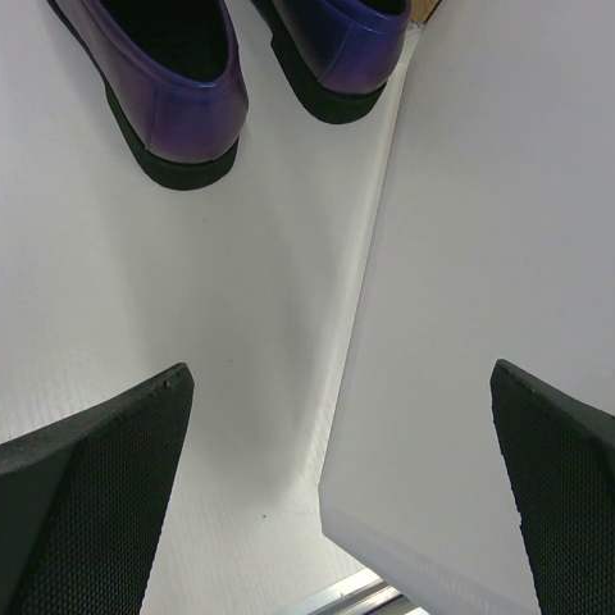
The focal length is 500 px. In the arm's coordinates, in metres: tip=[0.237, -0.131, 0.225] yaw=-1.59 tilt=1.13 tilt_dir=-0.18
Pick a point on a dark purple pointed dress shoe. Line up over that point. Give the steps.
Dark purple pointed dress shoe: at (163, 54)
Where the gripper would land: (235, 402)
Gap right in the picture ≈ -0.063 m
Gap up in the picture ≈ 0.192 m
Picture right, in the arm's axes = (cos(yaw), sin(yaw)) = (cos(-1.59), sin(-1.59)) = (-0.019, -1.000)
Picture up, in the arm's axes = (-sin(yaw), cos(yaw)) = (1.000, -0.019)
Move = gap right × picture right + gap up × picture up = -0.063 × (-0.019, -1.000) + 0.192 × (1.000, -0.019) = (0.193, 0.059) m
New position = tip + move = (0.237, -0.131) + (0.193, 0.059) = (0.430, -0.072) m
Length of the move = √(0.193² + 0.059²) = 0.202 m
Lined up before the move (within 0.02 m)? 0.202 ≥ 0.02, so no
